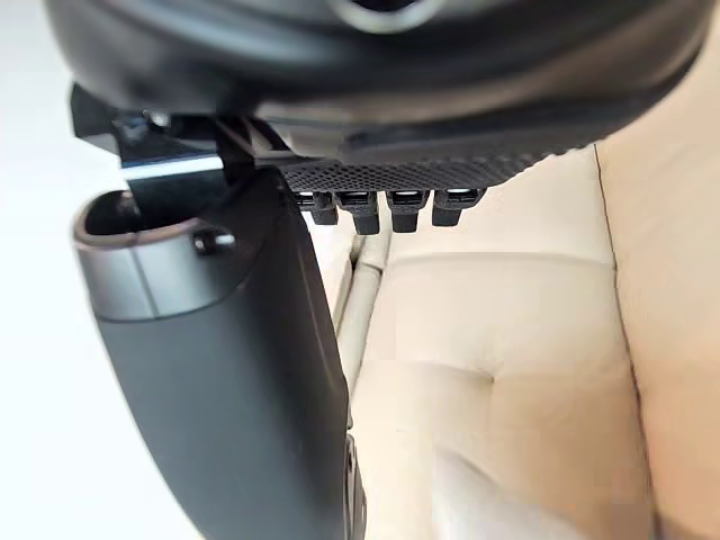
how far between point <291, 347> and point <403, 154>
Give it in meters. Answer in JSON.
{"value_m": 0.039}
Tell which is farther away: point <341, 474> or point <241, 100>. Answer in JSON.
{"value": "point <341, 474>"}
Is it more than 0.12 m from the camera to point <281, 201>? Answer in JSON.
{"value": false}
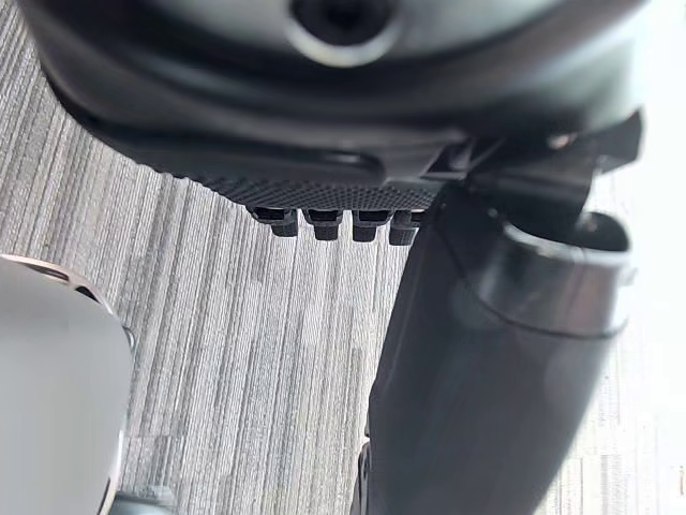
how far between point <151, 73> and point <284, 472>
Give it in meters. Answer in JSON.
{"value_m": 0.672}
Tell which is farther away: point <488, 489> or point <363, 366>. Answer in JSON.
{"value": "point <363, 366>"}
Is it more than 0.2 m from the camera to point <10, 368>? Answer in JSON.
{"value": false}
